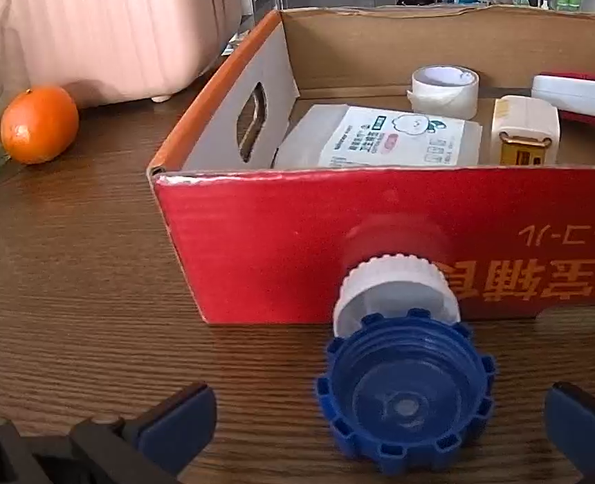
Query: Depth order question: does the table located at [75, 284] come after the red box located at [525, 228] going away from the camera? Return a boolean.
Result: True
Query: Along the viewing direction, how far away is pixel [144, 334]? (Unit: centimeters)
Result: Roughly 21.2 cm from the viewpoint.
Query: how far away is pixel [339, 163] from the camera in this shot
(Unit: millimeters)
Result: Pixel [339, 163] sits about 208 mm away.
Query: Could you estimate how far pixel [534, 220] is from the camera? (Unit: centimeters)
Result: Around 15.2 cm.
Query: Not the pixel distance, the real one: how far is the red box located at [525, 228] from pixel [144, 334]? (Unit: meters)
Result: roughly 0.156 m
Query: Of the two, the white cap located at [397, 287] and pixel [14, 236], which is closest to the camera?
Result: I'd say the white cap located at [397, 287].
